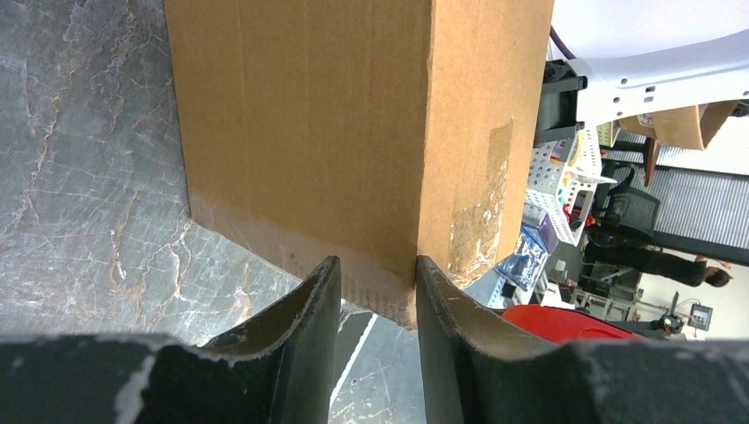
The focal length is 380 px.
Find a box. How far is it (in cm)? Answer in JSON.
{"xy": [357, 102], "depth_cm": 14.0}
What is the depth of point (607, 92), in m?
0.376
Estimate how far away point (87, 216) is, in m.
0.220
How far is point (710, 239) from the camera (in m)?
3.488
